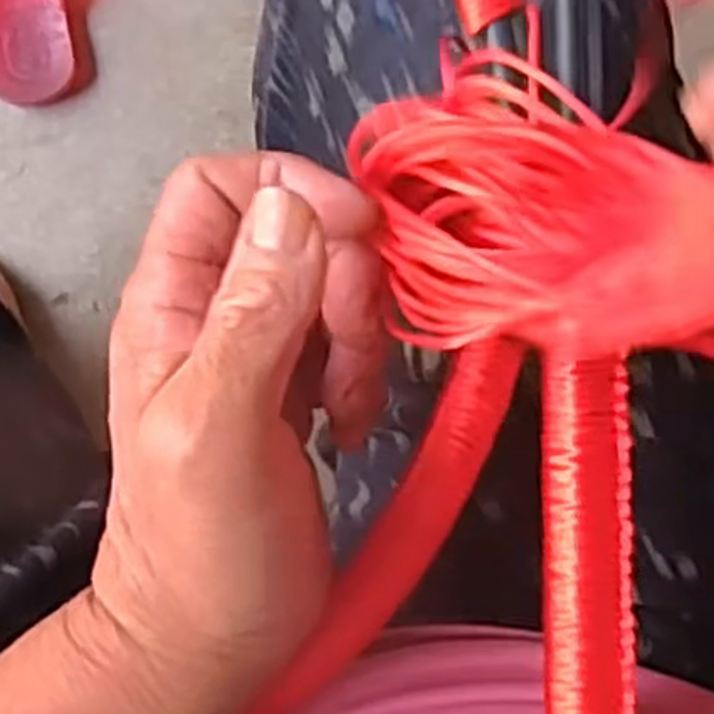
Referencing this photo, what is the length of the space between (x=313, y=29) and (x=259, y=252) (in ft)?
0.60

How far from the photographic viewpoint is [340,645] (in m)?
0.29

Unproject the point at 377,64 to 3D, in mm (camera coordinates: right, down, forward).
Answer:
(7, -103, 373)

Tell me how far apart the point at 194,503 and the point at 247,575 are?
2.1 cm

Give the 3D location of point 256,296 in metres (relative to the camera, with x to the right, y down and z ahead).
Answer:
(-0.022, -0.013, 0.232)

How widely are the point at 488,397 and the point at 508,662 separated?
74 millimetres

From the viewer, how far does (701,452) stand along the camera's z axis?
1.150ft

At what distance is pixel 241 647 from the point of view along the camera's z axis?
0.809 feet

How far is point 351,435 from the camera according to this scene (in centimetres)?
29.4

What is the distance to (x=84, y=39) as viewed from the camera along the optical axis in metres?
0.75

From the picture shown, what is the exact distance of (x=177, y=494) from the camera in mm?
226

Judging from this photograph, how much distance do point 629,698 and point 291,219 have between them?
0.15 metres

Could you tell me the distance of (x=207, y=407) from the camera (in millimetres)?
222

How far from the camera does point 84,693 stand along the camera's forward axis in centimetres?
24.4

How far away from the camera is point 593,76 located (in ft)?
0.97

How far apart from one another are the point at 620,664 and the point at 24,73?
61.1 cm

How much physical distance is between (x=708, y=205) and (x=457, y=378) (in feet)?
0.27

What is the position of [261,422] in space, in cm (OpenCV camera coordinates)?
(-2.1, 1.4, 22.8)
